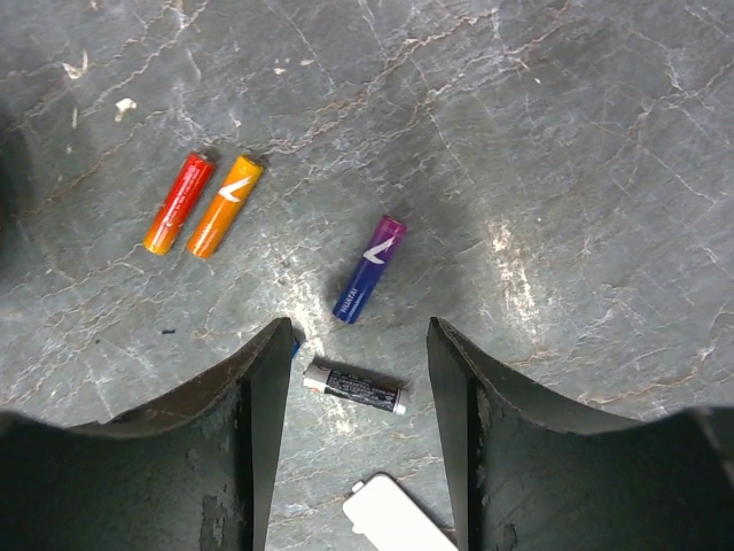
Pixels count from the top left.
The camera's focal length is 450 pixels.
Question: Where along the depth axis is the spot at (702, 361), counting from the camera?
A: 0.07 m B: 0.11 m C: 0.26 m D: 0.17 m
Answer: D

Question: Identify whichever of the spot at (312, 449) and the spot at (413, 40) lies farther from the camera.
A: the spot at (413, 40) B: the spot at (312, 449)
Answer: B

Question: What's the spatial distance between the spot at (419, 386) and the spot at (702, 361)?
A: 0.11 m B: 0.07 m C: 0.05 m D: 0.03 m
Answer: A

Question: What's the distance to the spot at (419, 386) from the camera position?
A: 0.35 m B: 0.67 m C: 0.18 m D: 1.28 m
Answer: C

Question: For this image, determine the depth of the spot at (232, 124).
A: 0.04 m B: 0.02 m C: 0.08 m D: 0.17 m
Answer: D

